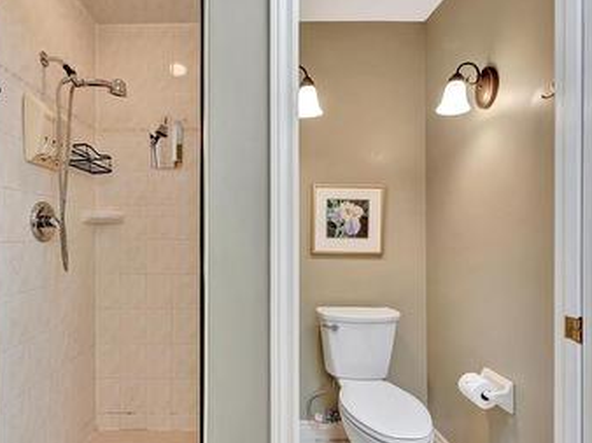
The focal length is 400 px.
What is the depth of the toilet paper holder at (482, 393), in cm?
157.2
